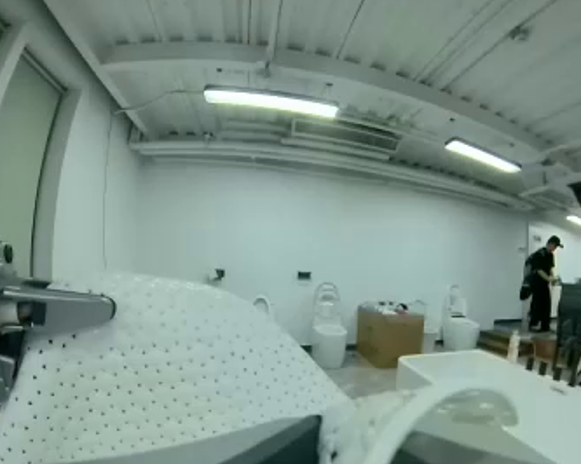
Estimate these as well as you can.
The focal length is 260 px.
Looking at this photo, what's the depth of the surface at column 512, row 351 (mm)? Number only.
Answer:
1166
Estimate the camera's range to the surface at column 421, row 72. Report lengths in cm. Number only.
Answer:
206.3
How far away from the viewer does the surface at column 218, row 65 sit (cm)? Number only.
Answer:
204.4
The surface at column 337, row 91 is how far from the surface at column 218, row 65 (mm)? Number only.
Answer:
1148
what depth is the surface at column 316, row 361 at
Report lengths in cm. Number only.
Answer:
284.2
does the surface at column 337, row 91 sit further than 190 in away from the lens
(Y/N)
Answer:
N
